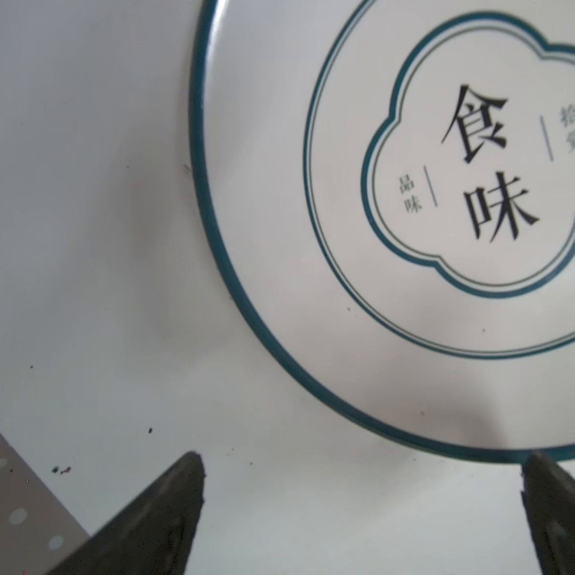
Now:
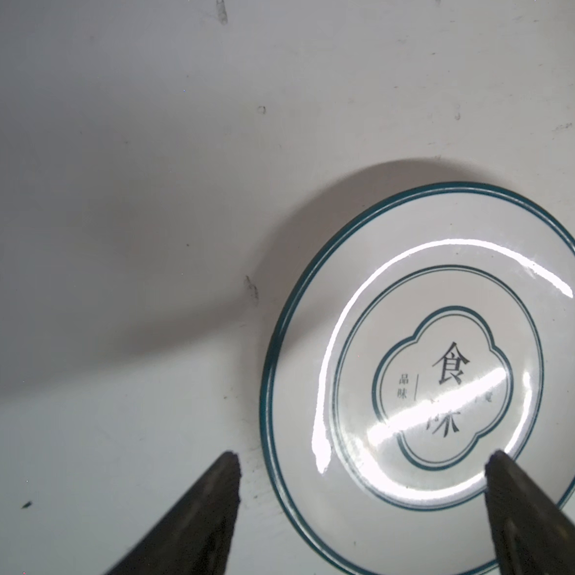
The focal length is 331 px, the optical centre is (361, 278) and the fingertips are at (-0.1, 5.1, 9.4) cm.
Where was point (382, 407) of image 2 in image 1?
[393, 236]
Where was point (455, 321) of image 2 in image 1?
[454, 48]
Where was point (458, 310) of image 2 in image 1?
[452, 28]
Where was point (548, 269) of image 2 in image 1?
out of view
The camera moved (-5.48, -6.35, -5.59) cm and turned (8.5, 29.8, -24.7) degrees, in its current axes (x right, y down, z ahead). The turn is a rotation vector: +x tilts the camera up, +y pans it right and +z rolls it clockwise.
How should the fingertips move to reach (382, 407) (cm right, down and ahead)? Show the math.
In image 1: (393, 236)
Lens distortion: small
With the camera's turn undone = (393, 236) rotated by (-8.5, -29.8, 24.7) degrees = (223, 263)
Shift in x = 223 - 382 = -159 px
Pixels from centre = 223 - 361 = -138 px
Depth = (focal length · move right - pixels from centre · move ahead) / shift = (331 · (-5.48) - (-138) · (-5.59)) / (-159) = (-1813.88 - 771.42) / (-159) = -2585.3 / (-159) = 16.3 cm
Right of the camera ≈ 1.0 cm
Down from the camera ≈ 5.9 cm
Offset = (right, down, depth) - fingertips = (1.0, 5.9, 16.3) - (-0.1, 5.1, 9.4) = (1.1, 0.8, 6.9) cm
Between the fingers? no
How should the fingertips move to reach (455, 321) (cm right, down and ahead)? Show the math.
In image 1: (454, 48)
Lens distortion: small
With the camera's turn undone = (454, 48) rotated by (-8.5, -29.8, 24.7) degrees = (349, 142)
Shift in y = 142 - 321 = -179 px
Pixels from centre = 142 - 278 = -136 px
Depth = (focal length · move down - pixels from centre · move ahead) / shift = (331 · (-6.35) - (-136) · (-5.59)) / (-179) = (-2101.85 - 760.24) / (-179) = -2862.09 / (-179) = 16.0 cm
Right of the camera ≈ 4.6 cm
Down from the camera ≈ 1.9 cm
Offset = (right, down, depth) - fingertips = (4.6, 1.9, 16.0) - (-0.1, 5.1, 9.4) = (4.7, -3.2, 6.6) cm
Between the fingers? no
